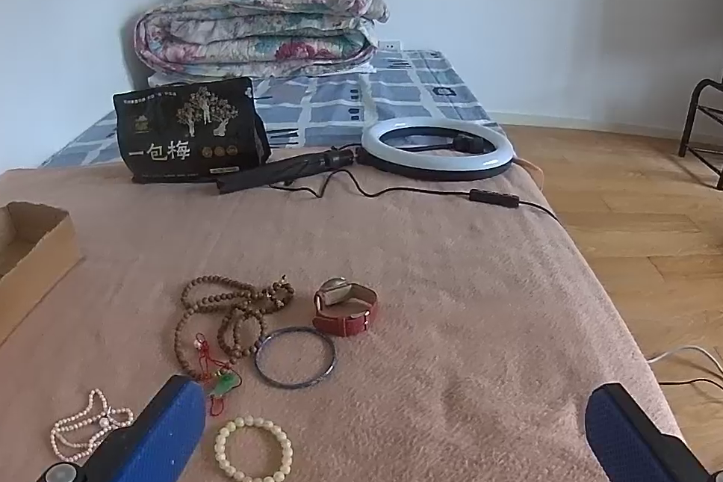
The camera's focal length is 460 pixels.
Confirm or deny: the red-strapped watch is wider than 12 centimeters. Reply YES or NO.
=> NO.
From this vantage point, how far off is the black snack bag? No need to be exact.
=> ~63 centimeters.
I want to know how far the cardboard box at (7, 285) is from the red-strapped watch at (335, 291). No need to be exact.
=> ~36 centimeters.
